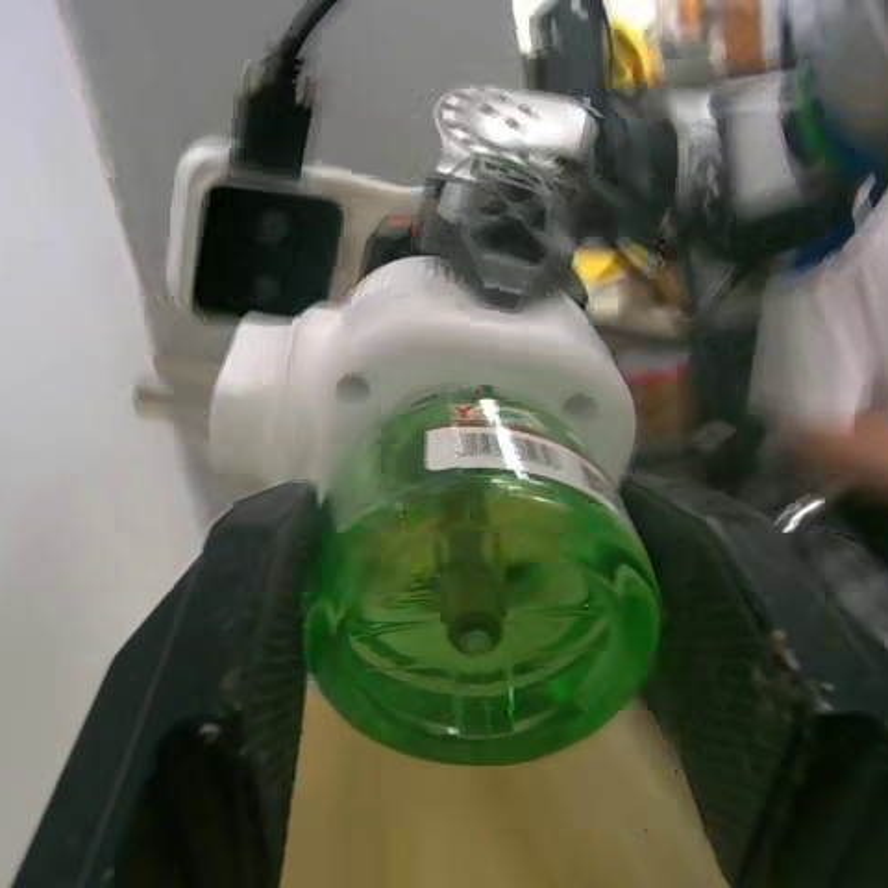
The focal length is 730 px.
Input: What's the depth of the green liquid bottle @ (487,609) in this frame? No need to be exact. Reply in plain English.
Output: Maybe 89 mm.
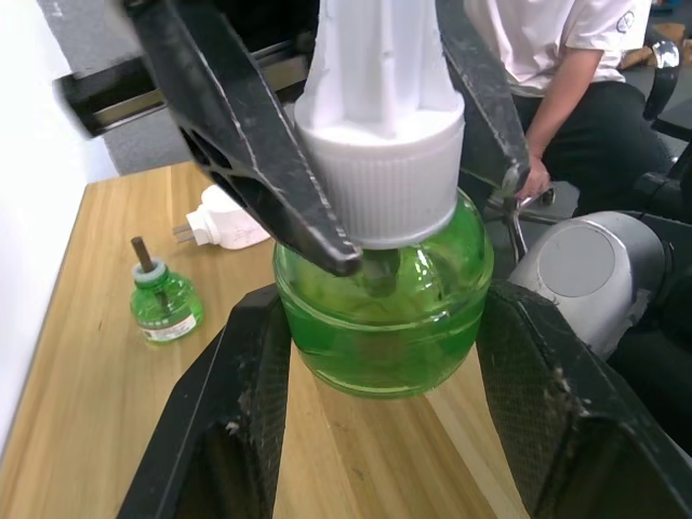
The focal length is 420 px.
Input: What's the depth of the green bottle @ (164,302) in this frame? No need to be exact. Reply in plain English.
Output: Maybe 280 mm.
